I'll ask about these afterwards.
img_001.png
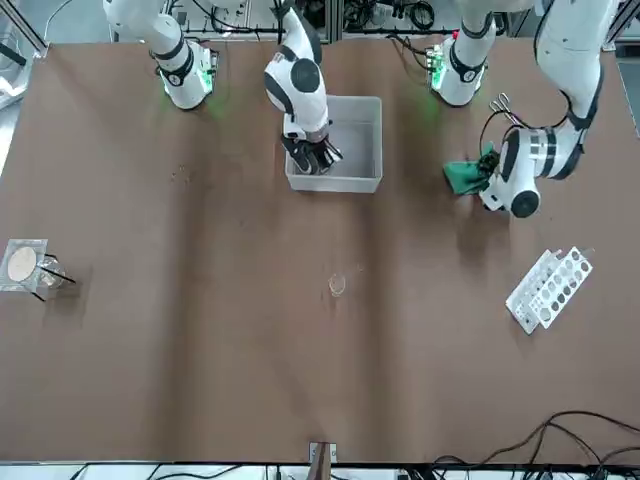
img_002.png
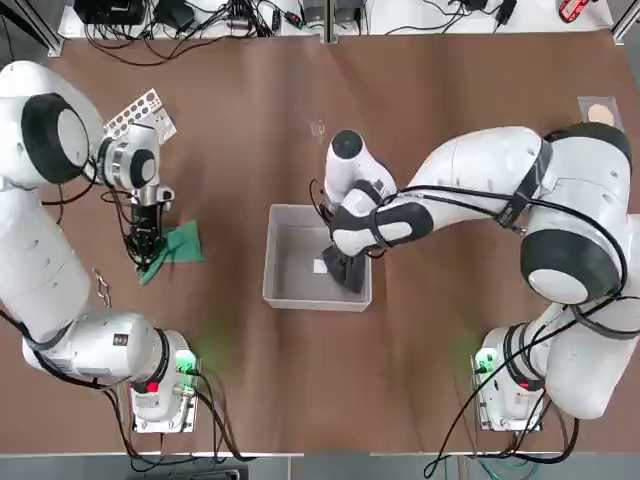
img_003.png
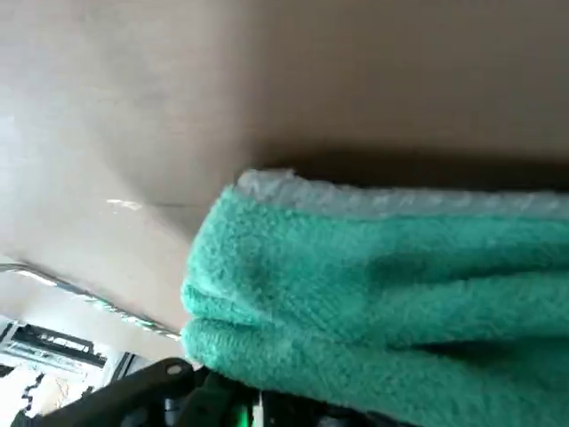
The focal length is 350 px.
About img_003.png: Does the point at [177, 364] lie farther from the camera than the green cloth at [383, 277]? Yes.
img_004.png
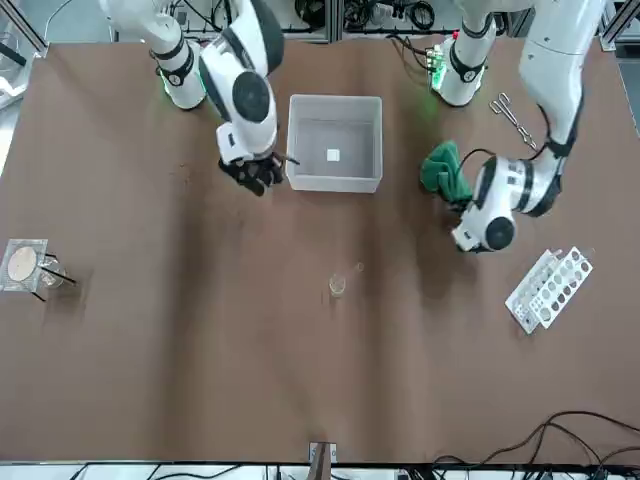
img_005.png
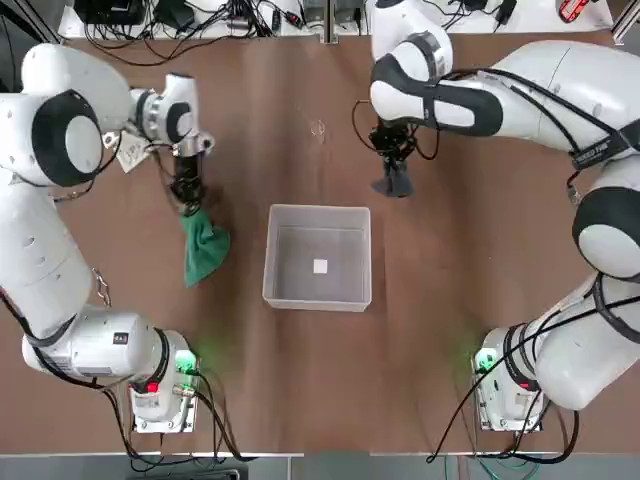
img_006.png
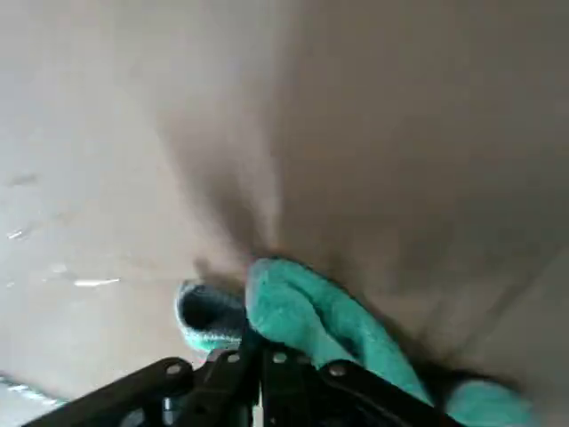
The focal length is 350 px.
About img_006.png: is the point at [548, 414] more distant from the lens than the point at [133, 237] Yes.
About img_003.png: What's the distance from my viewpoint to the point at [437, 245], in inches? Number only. 2.6
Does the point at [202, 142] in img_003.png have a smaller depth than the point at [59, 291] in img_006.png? Yes.
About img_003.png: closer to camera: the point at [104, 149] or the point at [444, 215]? point at [444, 215]
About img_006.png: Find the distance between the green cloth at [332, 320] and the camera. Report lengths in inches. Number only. 5.4
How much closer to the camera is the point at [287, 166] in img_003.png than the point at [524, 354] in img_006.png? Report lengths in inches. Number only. 3.3
